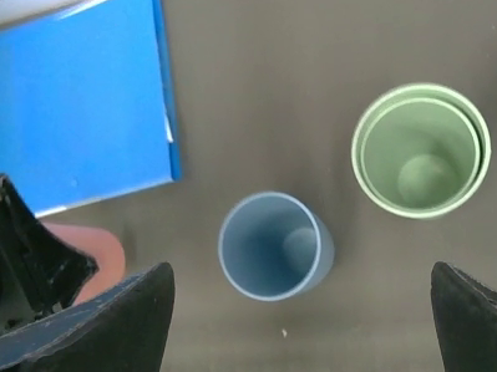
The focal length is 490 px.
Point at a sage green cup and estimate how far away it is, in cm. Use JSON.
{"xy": [420, 139], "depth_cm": 40.4}
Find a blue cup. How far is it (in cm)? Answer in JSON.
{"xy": [277, 245], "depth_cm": 44.7}
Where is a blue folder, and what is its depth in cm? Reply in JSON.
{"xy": [71, 90], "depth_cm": 53.7}
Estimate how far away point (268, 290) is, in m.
0.37
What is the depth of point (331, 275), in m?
0.44
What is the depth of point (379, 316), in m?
0.43
